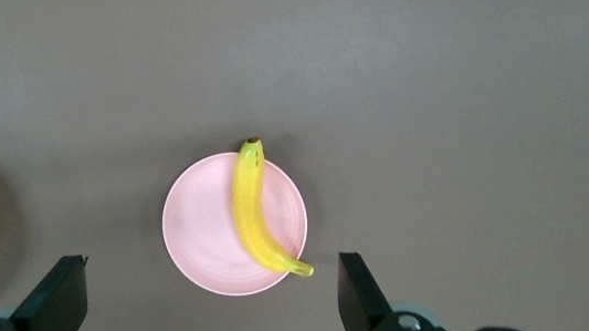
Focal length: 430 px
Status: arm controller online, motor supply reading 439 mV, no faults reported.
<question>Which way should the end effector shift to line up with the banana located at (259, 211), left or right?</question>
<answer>right</answer>
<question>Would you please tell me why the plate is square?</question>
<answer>The plate is actually round, not square.</answer>
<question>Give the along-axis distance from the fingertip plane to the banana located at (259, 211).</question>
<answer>around 40.1 centimetres</answer>
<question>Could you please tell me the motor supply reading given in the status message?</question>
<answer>439 mV</answer>
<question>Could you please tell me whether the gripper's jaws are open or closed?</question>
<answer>The gripper's jaws are open, with a wide gap between them.</answer>
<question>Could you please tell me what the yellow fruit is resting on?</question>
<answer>The banana is resting on the pink plate.</answer>
